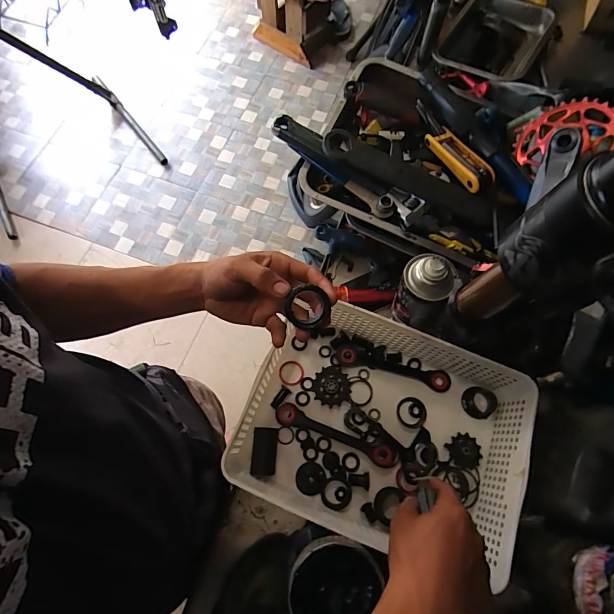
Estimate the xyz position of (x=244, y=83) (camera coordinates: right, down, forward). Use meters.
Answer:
(-0.324, -1.150, 1.895)

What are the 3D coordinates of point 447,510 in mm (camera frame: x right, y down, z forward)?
(129, 186, 336)

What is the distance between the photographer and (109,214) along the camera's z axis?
162.5 centimetres

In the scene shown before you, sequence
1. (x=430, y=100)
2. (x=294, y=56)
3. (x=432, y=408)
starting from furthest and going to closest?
(x=294, y=56), (x=430, y=100), (x=432, y=408)

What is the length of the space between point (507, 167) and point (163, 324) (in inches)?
50.51

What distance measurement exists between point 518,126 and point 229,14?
2.131 m

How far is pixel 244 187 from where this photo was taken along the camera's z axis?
67.03 inches

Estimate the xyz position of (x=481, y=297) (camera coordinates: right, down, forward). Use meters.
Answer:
(0.130, -0.007, 0.276)

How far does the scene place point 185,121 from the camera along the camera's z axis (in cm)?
180.0

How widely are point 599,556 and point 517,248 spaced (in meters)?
0.294

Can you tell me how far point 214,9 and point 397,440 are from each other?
8.577 feet

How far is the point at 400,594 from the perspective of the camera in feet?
0.943

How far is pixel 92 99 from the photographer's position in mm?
1747

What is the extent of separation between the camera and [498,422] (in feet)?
1.635

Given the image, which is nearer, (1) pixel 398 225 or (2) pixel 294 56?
(1) pixel 398 225

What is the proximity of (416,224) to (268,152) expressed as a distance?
144.7 centimetres

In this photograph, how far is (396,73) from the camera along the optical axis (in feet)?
2.042

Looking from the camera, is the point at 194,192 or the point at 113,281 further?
the point at 194,192

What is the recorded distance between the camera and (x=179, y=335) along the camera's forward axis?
1.457 m

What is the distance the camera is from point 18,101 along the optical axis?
1.786 meters

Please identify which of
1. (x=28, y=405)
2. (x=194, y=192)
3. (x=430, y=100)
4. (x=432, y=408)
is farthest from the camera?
(x=194, y=192)

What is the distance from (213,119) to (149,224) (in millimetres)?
632

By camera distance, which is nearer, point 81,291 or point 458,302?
point 458,302
